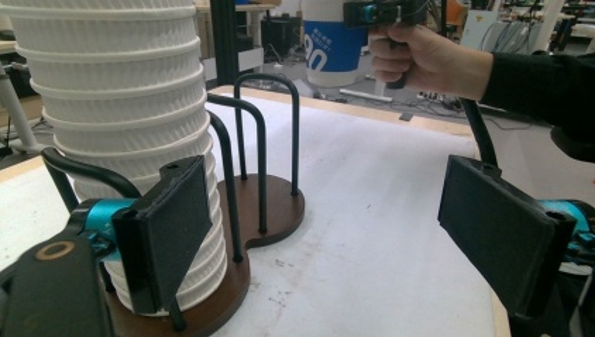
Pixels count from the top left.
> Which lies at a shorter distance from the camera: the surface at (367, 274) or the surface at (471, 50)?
surface at (367, 274)
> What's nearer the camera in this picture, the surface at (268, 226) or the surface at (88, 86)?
surface at (88, 86)
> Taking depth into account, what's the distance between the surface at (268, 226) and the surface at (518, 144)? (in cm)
255.1
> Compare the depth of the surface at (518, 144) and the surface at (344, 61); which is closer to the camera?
surface at (344, 61)
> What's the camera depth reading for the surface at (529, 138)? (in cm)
231.3
